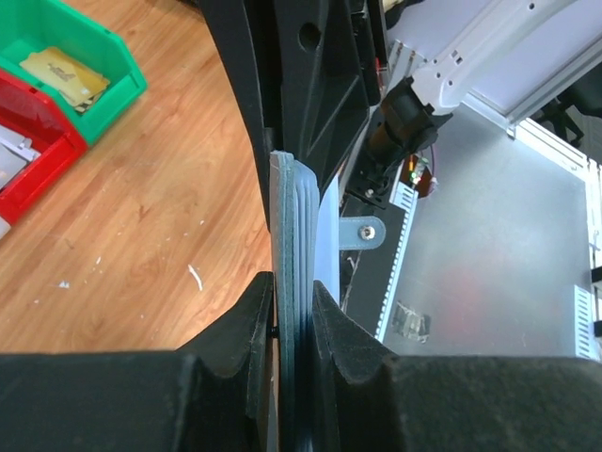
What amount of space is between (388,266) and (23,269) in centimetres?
44.2

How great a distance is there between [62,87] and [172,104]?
134 millimetres

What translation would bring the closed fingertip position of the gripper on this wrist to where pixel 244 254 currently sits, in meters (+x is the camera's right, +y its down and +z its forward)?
(-0.069, 0.016, 0.358)

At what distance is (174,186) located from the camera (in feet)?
1.674

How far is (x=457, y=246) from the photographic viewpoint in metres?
0.651

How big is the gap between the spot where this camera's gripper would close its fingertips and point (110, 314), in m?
0.345

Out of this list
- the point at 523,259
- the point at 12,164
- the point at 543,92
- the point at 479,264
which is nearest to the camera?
the point at 12,164

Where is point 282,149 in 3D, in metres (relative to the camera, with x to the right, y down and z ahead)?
(-0.007, -0.031, 0.165)

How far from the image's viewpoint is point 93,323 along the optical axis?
16.23 inches

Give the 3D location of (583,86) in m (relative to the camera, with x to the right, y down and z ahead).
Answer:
(1.359, -0.671, 1.953)

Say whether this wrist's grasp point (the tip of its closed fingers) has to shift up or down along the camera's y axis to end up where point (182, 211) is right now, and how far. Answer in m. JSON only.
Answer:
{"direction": "up", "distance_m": 0.038}

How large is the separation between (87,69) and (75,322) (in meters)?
0.325

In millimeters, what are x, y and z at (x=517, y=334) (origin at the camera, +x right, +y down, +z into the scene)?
(333, 167, 621)

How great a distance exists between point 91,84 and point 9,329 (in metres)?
0.310

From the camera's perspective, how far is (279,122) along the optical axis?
0.536ft

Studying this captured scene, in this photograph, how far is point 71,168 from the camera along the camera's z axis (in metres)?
0.470

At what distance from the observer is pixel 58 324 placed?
1.312 ft

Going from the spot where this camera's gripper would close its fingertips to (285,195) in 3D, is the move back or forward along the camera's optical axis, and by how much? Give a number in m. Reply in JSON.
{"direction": "back", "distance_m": 0.049}

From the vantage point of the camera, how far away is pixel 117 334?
416mm

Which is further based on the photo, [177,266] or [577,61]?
[577,61]

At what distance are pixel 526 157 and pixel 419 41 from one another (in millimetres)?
320

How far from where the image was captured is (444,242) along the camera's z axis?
643 mm

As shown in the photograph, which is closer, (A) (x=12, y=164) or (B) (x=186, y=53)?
(A) (x=12, y=164)

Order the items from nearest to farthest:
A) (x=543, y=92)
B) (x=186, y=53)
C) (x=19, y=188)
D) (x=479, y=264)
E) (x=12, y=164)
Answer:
1. (x=19, y=188)
2. (x=12, y=164)
3. (x=186, y=53)
4. (x=479, y=264)
5. (x=543, y=92)

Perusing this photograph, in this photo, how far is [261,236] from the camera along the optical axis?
1.727 ft

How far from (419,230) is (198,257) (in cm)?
34.3
